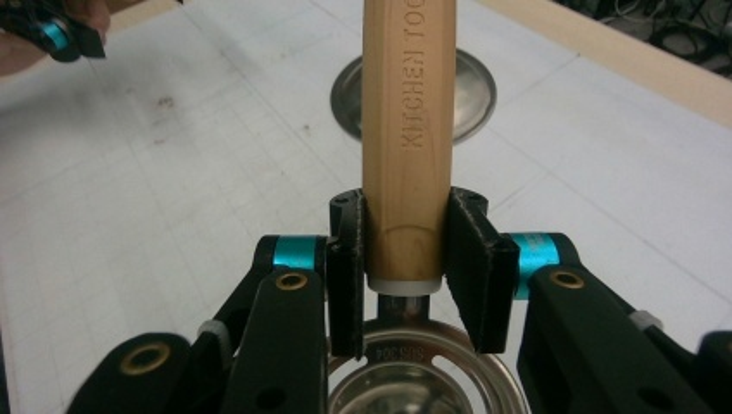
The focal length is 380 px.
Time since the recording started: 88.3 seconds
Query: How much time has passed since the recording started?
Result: 88.3 seconds
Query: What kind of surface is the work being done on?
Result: A white tabletop
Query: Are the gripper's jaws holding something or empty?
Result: Holding something
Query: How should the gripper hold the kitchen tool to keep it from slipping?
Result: Grip it firmly by the wooden handle and keep it steady while moving.
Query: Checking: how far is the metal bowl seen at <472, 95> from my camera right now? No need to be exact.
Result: about 13 inches
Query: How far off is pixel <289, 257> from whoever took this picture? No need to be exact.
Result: about 3 inches
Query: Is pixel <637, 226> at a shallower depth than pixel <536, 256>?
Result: no
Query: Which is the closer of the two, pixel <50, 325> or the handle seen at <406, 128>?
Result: the handle seen at <406, 128>
